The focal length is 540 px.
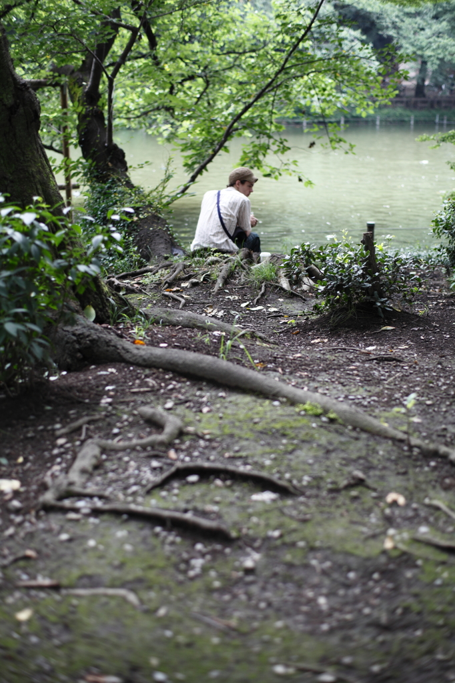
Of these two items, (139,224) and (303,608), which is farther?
(139,224)

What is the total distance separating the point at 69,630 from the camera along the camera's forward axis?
1.92 meters

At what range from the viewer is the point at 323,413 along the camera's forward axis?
10.3 feet

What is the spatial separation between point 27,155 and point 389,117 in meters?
44.4

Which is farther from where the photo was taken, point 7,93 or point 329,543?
point 7,93

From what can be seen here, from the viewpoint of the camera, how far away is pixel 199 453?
280 centimetres

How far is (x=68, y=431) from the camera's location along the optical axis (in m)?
2.93

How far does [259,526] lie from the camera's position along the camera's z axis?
7.72ft

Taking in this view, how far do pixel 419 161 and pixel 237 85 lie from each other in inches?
664

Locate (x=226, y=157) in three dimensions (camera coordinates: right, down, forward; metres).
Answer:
(-0.05, -8.65, 25.52)

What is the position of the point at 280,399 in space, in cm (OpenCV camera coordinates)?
(32, 35, 331)

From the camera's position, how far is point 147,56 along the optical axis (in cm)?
1084

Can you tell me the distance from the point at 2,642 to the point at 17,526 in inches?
21.0

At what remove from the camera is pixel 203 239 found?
7.31 m

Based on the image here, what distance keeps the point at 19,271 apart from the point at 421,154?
2758 centimetres

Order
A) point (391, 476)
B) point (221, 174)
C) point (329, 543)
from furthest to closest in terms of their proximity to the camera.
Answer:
point (221, 174)
point (391, 476)
point (329, 543)

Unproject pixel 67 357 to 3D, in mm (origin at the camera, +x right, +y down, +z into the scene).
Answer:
(-1062, 109, 3617)

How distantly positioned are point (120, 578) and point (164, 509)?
1.27 feet

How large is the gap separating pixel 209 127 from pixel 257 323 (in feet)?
19.4

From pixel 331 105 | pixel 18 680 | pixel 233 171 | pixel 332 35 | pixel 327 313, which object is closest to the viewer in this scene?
pixel 18 680

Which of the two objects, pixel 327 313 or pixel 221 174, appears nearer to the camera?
pixel 327 313

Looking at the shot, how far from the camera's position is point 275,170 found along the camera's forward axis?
33.8 feet

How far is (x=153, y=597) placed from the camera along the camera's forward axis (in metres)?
2.03
